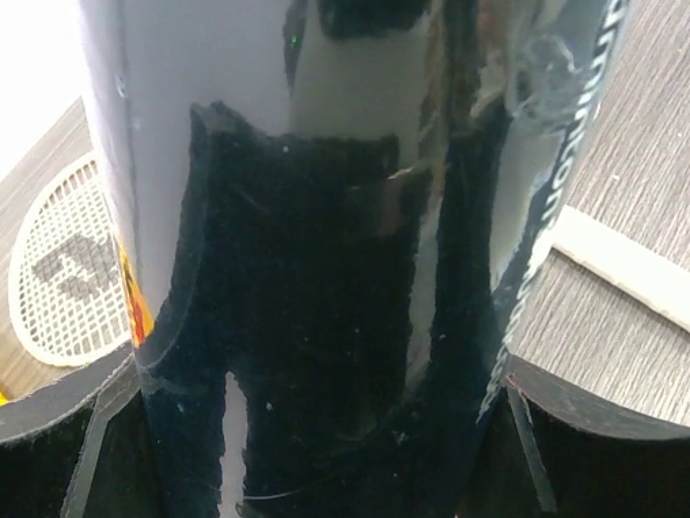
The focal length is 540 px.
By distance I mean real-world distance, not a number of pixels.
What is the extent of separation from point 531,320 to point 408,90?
29.4 centimetres

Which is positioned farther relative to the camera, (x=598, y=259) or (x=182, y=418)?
(x=598, y=259)

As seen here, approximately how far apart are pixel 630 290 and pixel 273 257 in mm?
293

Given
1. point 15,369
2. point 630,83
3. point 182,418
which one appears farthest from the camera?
point 15,369

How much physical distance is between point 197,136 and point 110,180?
0.75 inches

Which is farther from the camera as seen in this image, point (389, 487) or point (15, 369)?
point (15, 369)

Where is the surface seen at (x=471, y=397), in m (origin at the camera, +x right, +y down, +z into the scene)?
(0.019, 0.021, 0.083)

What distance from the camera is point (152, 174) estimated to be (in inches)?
2.40

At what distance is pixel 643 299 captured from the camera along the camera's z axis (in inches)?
11.72

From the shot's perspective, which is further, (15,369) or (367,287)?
(15,369)

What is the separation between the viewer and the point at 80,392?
3.42 inches

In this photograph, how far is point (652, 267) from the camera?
11.73 inches

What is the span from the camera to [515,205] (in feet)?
0.211

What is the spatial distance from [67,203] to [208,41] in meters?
0.537

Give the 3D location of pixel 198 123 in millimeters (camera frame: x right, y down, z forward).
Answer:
(-15, -14, 55)

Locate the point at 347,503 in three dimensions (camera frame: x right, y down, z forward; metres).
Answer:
(0.000, 0.038, 0.083)

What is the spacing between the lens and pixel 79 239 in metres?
0.483

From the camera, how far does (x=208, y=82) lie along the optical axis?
53 millimetres

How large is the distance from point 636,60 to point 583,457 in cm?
41.0

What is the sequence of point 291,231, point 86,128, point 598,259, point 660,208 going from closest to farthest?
point 291,231 < point 598,259 < point 660,208 < point 86,128

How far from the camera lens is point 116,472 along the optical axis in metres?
0.086

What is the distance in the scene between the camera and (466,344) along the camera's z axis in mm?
74

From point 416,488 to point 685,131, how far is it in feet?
1.174
